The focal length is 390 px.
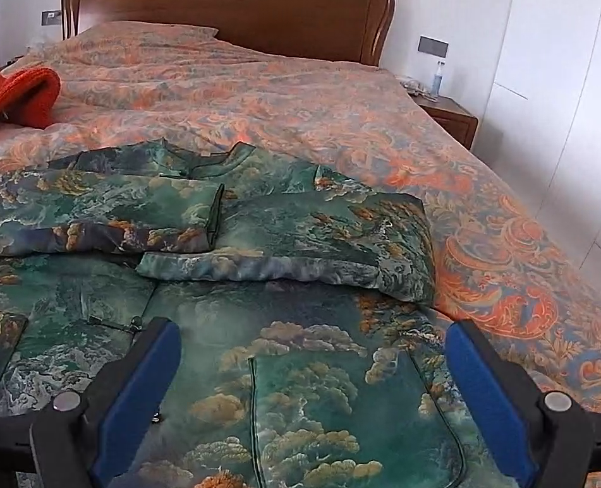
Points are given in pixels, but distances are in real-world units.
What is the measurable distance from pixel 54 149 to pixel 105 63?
0.930 metres

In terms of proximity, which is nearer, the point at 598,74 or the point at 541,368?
the point at 541,368

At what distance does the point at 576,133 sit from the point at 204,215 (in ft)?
5.373

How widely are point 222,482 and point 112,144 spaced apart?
582 millimetres

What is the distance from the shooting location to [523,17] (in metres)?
1.615

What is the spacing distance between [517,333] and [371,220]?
0.219m

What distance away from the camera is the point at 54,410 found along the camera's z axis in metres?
0.068

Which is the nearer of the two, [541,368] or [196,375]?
[196,375]

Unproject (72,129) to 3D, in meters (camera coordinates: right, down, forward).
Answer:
(-0.436, -0.208, 0.626)

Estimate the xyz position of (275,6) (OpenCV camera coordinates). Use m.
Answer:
(-0.127, -1.149, 1.641)

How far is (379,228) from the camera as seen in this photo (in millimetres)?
455

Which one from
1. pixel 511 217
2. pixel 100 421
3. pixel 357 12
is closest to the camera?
pixel 100 421

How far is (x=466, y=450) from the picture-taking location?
0.755 feet

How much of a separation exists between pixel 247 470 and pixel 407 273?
10.23 inches

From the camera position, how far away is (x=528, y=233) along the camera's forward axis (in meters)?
0.550

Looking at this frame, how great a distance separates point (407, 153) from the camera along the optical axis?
74.1cm

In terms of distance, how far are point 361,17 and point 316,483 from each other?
198.0 centimetres

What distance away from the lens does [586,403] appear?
11.40 inches

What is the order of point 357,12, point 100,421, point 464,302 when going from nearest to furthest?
point 100,421
point 464,302
point 357,12

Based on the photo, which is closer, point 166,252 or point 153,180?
point 166,252

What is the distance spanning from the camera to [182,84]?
1023 mm

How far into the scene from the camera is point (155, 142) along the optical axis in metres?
0.596

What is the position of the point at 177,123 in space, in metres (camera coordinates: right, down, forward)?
(-0.244, -0.234, 0.715)
